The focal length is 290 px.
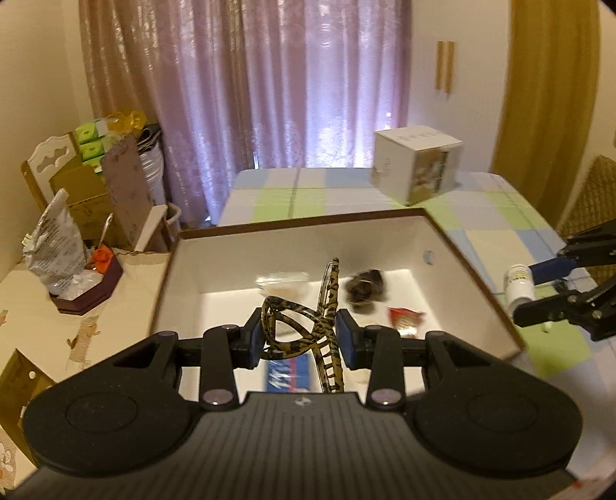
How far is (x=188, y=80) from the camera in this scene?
1260 millimetres

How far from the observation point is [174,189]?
1669 millimetres

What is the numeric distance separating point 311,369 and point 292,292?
0.418 feet

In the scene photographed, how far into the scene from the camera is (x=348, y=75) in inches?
51.77

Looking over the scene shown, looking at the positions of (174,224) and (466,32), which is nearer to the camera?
(466,32)

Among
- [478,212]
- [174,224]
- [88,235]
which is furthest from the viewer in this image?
[174,224]

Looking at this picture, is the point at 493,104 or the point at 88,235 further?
the point at 88,235

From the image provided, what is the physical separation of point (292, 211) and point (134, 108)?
4.753 ft

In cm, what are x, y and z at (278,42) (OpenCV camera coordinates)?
(-12.1, -102.2, 118.1)

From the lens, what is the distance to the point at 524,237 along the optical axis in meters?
0.51

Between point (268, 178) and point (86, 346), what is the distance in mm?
719

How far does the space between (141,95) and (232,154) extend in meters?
0.69

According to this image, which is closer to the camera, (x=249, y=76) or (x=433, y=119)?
(x=433, y=119)

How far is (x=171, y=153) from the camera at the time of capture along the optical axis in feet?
4.95

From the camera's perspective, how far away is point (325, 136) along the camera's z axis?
1.56 meters

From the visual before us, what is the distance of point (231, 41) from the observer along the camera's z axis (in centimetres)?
113.6

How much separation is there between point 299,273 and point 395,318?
153 millimetres

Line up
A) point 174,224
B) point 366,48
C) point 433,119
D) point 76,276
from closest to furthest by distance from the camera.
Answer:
1. point 76,276
2. point 433,119
3. point 366,48
4. point 174,224

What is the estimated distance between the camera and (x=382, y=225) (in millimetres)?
390

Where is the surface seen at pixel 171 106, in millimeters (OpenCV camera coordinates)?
(-735, -779, 1353)

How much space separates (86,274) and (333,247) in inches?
33.30

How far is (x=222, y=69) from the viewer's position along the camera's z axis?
1.22 metres

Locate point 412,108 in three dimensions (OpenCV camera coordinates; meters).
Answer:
(0.578, -0.721, 1.315)
